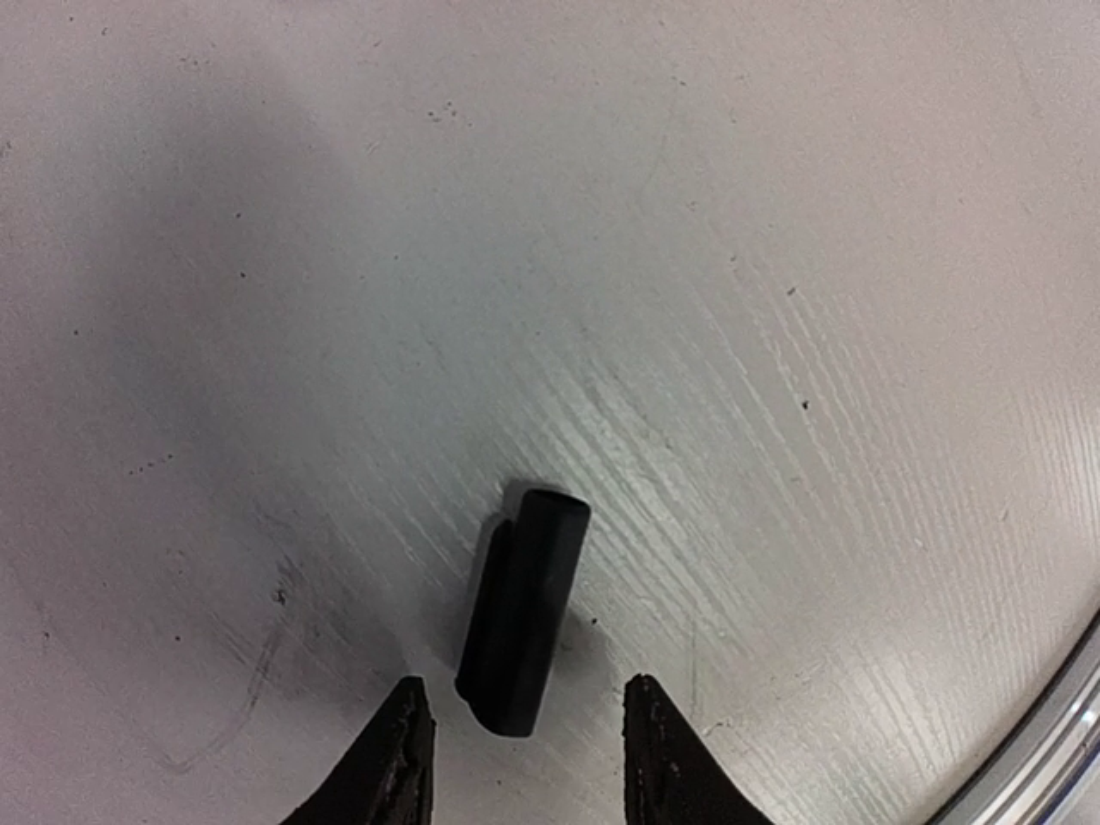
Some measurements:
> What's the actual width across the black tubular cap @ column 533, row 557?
15 mm
